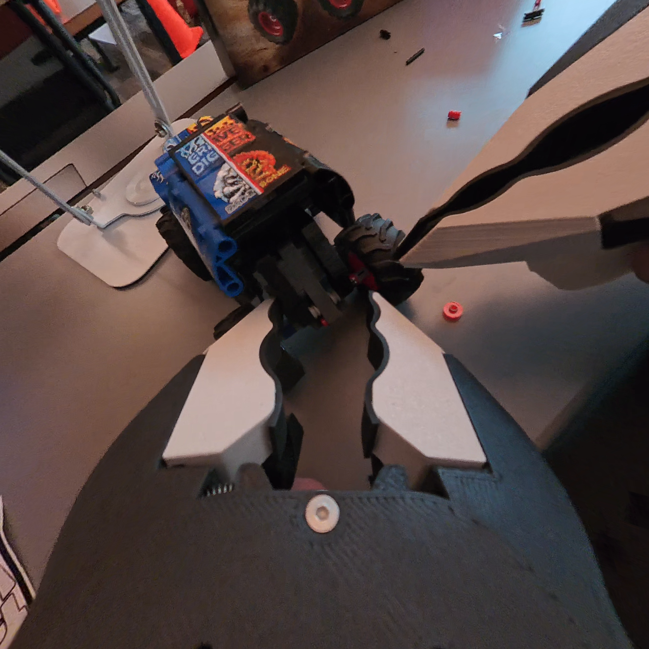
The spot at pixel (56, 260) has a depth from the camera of 0.304 m.
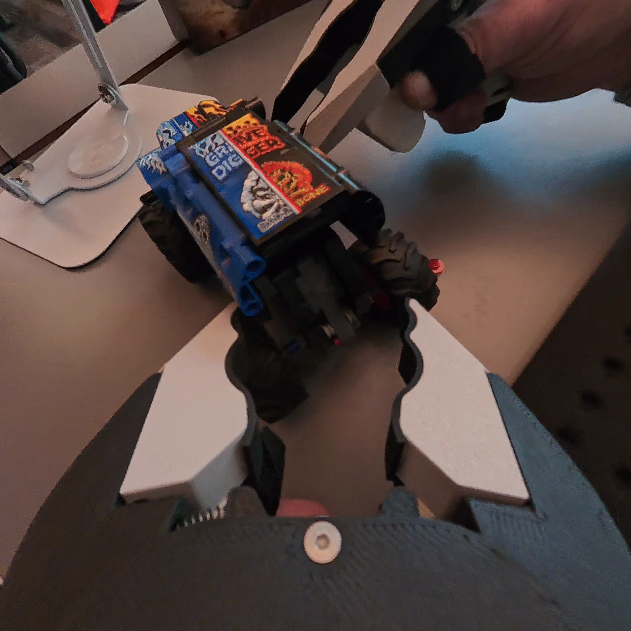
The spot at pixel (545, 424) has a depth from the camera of 0.134 m.
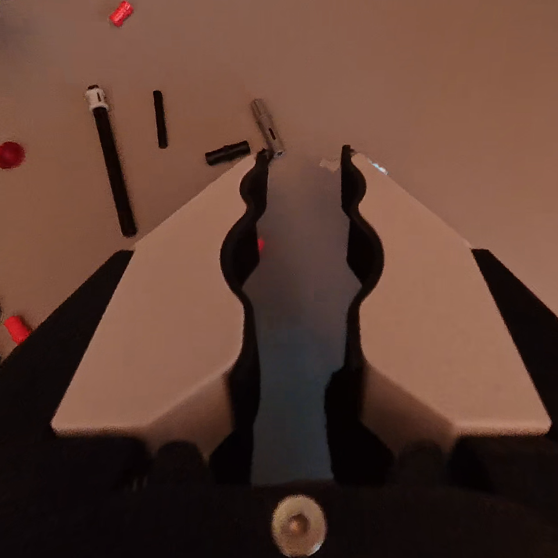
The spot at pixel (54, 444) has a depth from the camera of 0.067 m.
